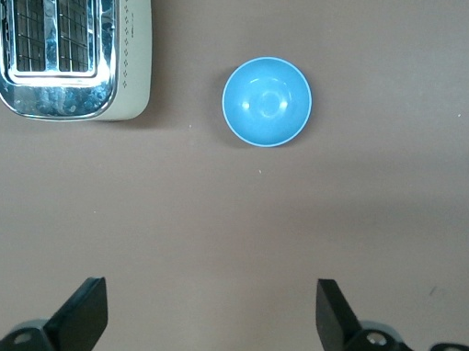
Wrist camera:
Q: Please report the distance between the fingertips and the toaster @ [70, 3].
[a] 42.8 centimetres
[b] 23.5 centimetres
A: a
